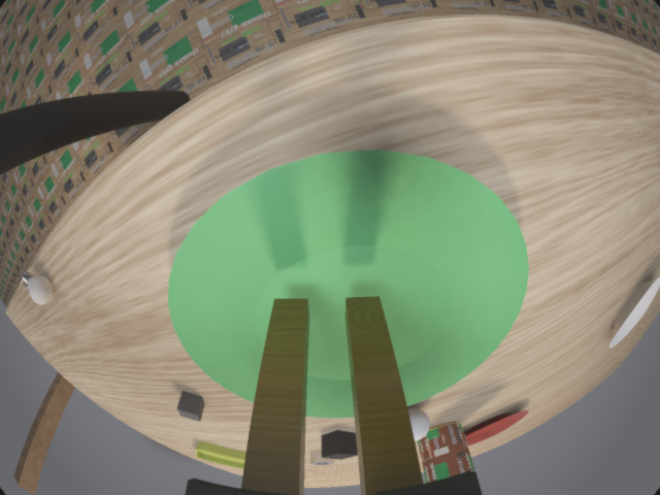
Input: Work out how far the nut seen at (317, 458) is from the camera's viewpoint. Report lengths in cm.
Output: 28.4
Input: farther from camera: the ball seen at (419, 423) than the block seen at (338, 444)? True or false?
Output: false
Input: Given the bulb seen at (46, 286) and the cube seen at (191, 405), return the one farther from the camera.
Output: cube
Input: Give me the depth of the can seen at (444, 452). Report lengths in cm.
Output: 21.8
Input: Checking: how far is point (146, 391) from my camera right now, in cm?
Output: 19.5
Input: From where the camera is, is point (360, 134) the more distant one compared to point (333, 279)? True or false?
Output: false
Input: what depth is the plate seen at (352, 246) at
Report lengths in cm.
Output: 10.3
Input: Checking: how far is point (263, 4) from my camera right now, in cm?
Output: 48.8
